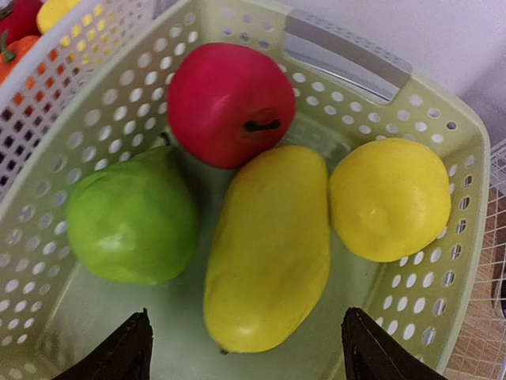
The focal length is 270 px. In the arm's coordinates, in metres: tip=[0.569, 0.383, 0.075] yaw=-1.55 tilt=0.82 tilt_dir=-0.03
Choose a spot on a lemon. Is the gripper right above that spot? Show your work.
Lemon: pixel (389, 199)
Spot straight below the gripper: (243, 324)
Gap right in the image ~ 0.075 m
Gap up in the image ~ 0.054 m
Image right, in the arm's axes = (cos(yaw), sin(yaw)) = (cos(-1.55), sin(-1.55)) = (0.021, -1.000)
Image up, in the arm's axes = (-sin(yaw), cos(yaw)) = (1.000, 0.021)
Move = gap right * image right + gap up * image up = 0.075 * (0.021, -1.000) + 0.054 * (1.000, 0.021) = (0.056, -0.074) m
New position = tip + move = (0.569, 0.383) + (0.056, -0.074) = (0.625, 0.309) m
Distance to move = sqrt(0.056**2 + (-0.074)**2) = 0.093 m
Lined up (within 0.02 m)? 0.093 >= 0.02, so no
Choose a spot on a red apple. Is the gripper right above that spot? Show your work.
Red apple: pixel (230, 104)
Spot straight below the gripper: (243, 324)
Gap right in the image ~ -0.005 m
Gap up in the image ~ 0.101 m
Image right, in the arm's axes = (cos(yaw), sin(yaw)) = (cos(-1.55), sin(-1.55)) = (0.021, -1.000)
Image up, in the arm's axes = (-sin(yaw), cos(yaw)) = (1.000, 0.021)
Move = gap right * image right + gap up * image up = -0.005 * (0.021, -1.000) + 0.101 * (1.000, 0.021) = (0.101, 0.007) m
New position = tip + move = (0.569, 0.383) + (0.101, 0.007) = (0.670, 0.390) m
Distance to move = sqrt(0.101**2 + 0.007**2) = 0.101 m
Lined up (within 0.02 m)? 0.101 >= 0.02, so no
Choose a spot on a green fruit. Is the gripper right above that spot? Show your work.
Green fruit: pixel (130, 218)
Spot straight below the gripper: (243, 324)
Gap right in the image ~ -0.051 m
Gap up in the image ~ 0.047 m
Image right, in the arm's axes = (cos(yaw), sin(yaw)) = (cos(-1.55), sin(-1.55)) = (0.021, -1.000)
Image up, in the arm's axes = (-sin(yaw), cos(yaw)) = (1.000, 0.021)
Move = gap right * image right + gap up * image up = -0.051 * (0.021, -1.000) + 0.047 * (1.000, 0.021) = (0.046, 0.052) m
New position = tip + move = (0.569, 0.383) + (0.046, 0.052) = (0.615, 0.435) m
Distance to move = sqrt(0.046**2 + 0.052**2) = 0.069 m
Lined up (within 0.02 m)? 0.069 >= 0.02, so no
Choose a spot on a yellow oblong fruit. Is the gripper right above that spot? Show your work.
Yellow oblong fruit: pixel (269, 246)
Spot straight below the gripper: (243, 324)
Gap right in the image ~ 0.012 m
Gap up in the image ~ 0.034 m
Image right, in the arm's axes = (cos(yaw), sin(yaw)) = (cos(-1.55), sin(-1.55)) = (0.021, -1.000)
Image up, in the arm's axes = (-sin(yaw), cos(yaw)) = (1.000, 0.021)
Move = gap right * image right + gap up * image up = 0.012 * (0.021, -1.000) + 0.034 * (1.000, 0.021) = (0.034, -0.011) m
New position = tip + move = (0.569, 0.383) + (0.034, -0.011) = (0.603, 0.372) m
Distance to move = sqrt(0.034**2 + (-0.011)**2) = 0.036 m
Lined up (within 0.02 m)? 0.036 >= 0.02, so no
